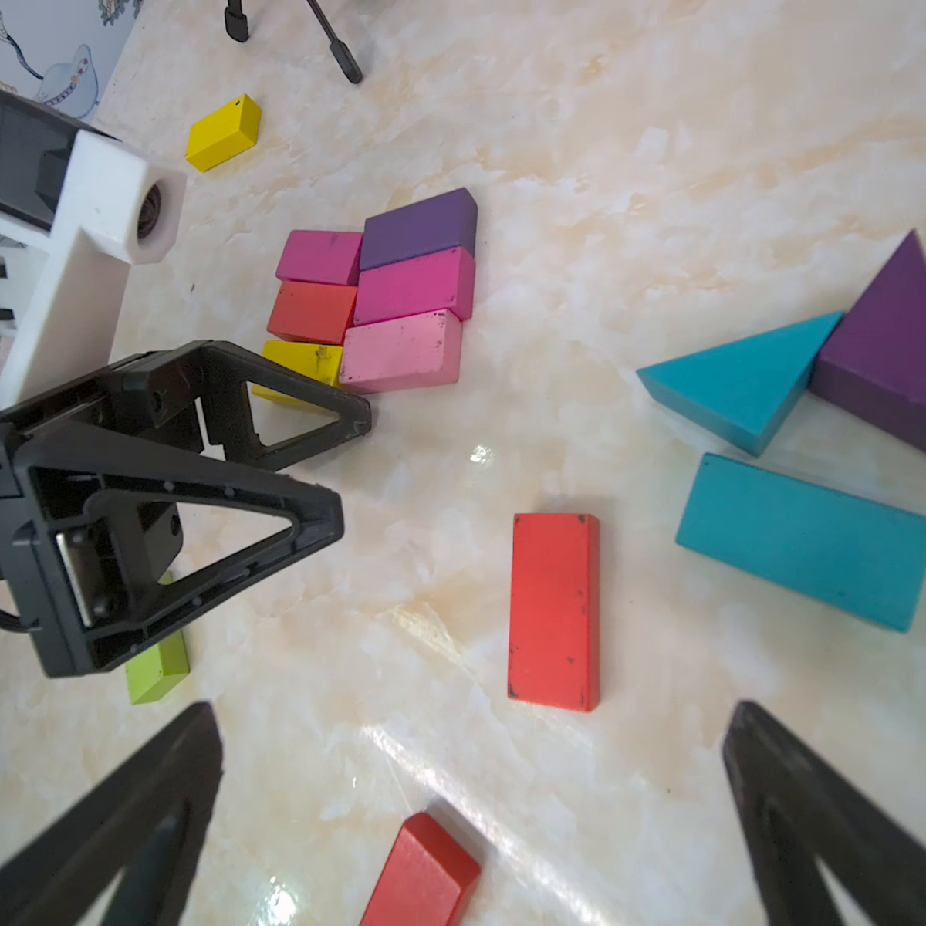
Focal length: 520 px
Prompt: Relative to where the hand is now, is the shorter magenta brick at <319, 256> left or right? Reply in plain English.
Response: To line up with the shorter magenta brick at <319, 256>, the gripper must shift left.

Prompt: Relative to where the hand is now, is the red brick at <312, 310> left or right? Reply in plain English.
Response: To line up with the red brick at <312, 310>, the gripper must shift left.

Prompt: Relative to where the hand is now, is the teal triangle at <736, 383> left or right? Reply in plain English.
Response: To line up with the teal triangle at <736, 383>, the gripper must shift right.

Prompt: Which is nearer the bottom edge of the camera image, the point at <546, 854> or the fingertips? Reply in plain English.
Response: The point at <546, 854> is nearer the bottom of the camera image than the fingertips.

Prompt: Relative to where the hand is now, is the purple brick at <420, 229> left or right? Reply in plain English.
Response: To line up with the purple brick at <420, 229>, the gripper must shift left.

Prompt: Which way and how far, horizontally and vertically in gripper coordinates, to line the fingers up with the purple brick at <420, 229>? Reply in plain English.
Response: The alignment correction needed for the purple brick at <420, 229> in the gripper frame is 2.7 cm left and 6.2 cm up.

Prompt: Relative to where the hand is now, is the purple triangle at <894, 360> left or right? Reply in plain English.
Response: To line up with the purple triangle at <894, 360>, the gripper must shift right.

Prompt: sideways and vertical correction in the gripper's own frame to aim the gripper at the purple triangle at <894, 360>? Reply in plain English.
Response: Aligning the claw with the purple triangle at <894, 360> in the gripper's own frame takes 11.3 cm right and 4.5 cm up.

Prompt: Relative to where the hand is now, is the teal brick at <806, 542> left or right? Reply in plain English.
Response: To line up with the teal brick at <806, 542>, the gripper must shift right.

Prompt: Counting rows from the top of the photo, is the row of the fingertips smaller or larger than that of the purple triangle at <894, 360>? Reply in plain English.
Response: The row number is larger for the fingertips.

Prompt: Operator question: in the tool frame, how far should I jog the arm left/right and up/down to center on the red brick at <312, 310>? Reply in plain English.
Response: The sideways and vertical offset from the gripper's axis to the red brick at <312, 310> is 8.8 cm left and 2.3 cm up.

